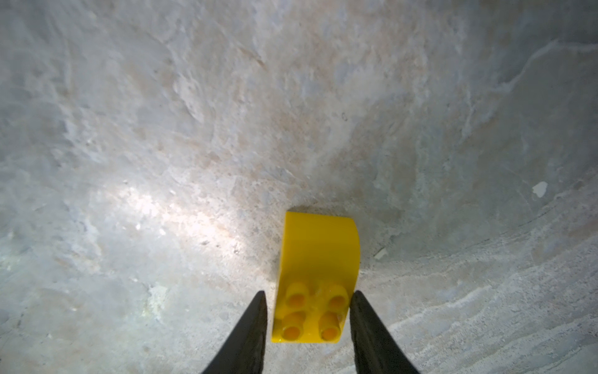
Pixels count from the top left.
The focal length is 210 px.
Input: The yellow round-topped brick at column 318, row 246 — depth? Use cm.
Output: Estimated at 8.2cm.
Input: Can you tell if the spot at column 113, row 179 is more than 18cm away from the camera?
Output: Nope.
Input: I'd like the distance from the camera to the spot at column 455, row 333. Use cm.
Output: About 13.6cm.
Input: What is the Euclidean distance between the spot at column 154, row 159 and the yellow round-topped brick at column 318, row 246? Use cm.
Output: That's roughly 7.2cm.
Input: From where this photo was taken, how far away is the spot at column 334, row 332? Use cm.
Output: 8.7cm.
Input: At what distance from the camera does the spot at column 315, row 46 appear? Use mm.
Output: I'd estimate 75mm.
